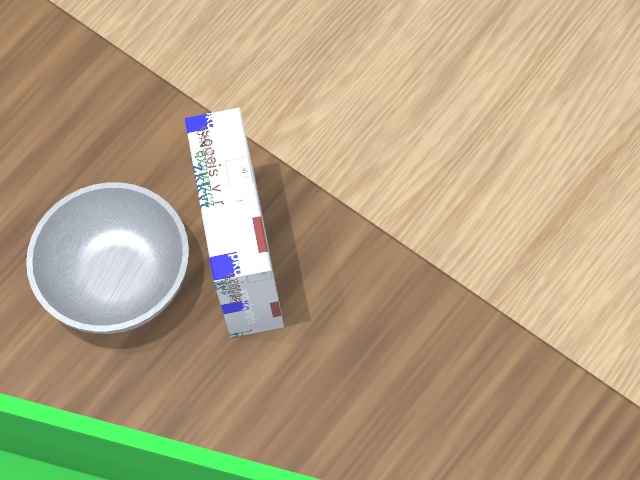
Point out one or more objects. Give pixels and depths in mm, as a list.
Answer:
- box (233, 222): 778 mm

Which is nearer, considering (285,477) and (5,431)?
(285,477)

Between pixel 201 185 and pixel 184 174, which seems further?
pixel 184 174

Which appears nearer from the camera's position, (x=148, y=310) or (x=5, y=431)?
(x=5, y=431)

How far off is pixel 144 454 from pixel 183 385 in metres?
0.088

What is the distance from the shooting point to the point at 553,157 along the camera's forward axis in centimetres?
157.1

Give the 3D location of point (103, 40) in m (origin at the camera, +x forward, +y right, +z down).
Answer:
(0.909, -0.117, -0.108)

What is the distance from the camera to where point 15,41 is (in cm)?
91.2

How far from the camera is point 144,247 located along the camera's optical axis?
850 mm

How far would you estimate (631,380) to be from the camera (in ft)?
4.837

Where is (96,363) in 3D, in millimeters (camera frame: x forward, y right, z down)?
(830, -111, 61)

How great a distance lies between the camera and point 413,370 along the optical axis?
2.683 ft

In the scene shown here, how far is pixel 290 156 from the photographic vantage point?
1589mm

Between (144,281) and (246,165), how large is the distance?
0.094m

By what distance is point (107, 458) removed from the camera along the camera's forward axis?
764 mm

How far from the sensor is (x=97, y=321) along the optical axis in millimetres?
830

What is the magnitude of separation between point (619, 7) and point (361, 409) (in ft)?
3.022

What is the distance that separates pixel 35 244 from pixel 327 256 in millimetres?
146
